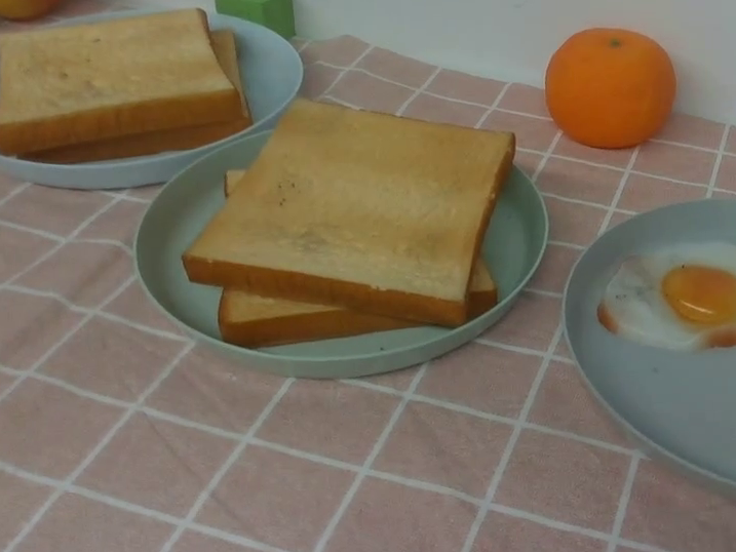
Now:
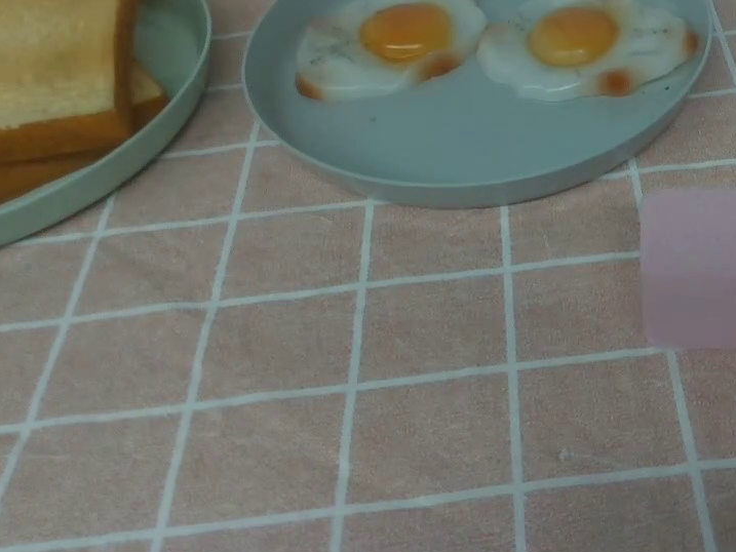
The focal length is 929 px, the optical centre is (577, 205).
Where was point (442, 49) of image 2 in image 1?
[733, 324]
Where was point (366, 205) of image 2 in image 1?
[633, 456]
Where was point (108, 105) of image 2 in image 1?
[459, 295]
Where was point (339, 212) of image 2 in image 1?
[608, 454]
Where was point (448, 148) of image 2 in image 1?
[717, 426]
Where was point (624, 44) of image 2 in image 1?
out of view
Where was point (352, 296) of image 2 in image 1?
[603, 546]
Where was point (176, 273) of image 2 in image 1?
[461, 460]
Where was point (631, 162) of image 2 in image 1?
out of view
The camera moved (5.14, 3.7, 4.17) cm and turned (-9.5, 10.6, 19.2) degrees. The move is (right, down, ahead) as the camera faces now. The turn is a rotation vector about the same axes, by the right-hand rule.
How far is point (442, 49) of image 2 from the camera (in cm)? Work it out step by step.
Same point in image 1: (733, 324)
Lens distortion: small
Corrected for the turn = (733, 324) rotated by (9.5, -10.6, -19.2) degrees = (567, 143)
Disparity in x = 567 - 442 = 125 px
Pixels from centre = 567 - 577 = -10 px
Depth = (focal length * move right - pixels from centre * move ahead) / disparity = (929 * 5.14 - (-10) * 4.17) / 125 = (4775.06 - (-41.7)) / 125 = 4816.76 / 125 = 38.5 cm
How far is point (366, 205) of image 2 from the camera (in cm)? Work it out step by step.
Same point in image 1: (633, 456)
Lens distortion: small
Corrected for the turn = (633, 456) rotated by (9.5, -10.6, -19.2) degrees = (516, 296)
Disparity in x = 516 - 366 = 150 px
Pixels from centre = 516 - 577 = -61 px
Depth = (focal length * move right - pixels from centre * move ahead) / disparity = (929 * 5.14 - (-61) * 4.17) / 150 = (4775.06 - (-254.37)) / 150 = 5029.43 / 150 = 33.5 cm
